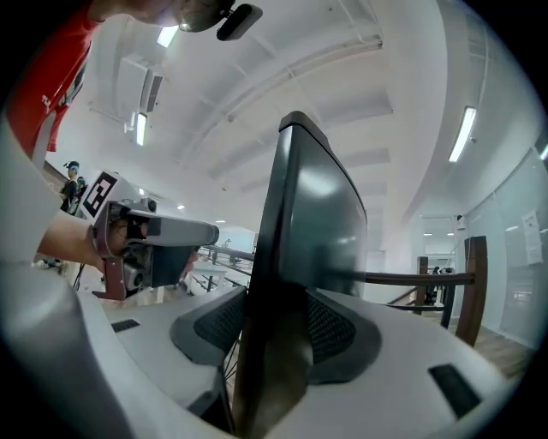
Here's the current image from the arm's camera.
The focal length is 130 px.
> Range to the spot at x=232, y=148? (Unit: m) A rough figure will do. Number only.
3.4
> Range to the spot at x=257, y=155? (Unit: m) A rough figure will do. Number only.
3.4
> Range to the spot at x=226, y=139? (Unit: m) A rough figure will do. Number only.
3.0
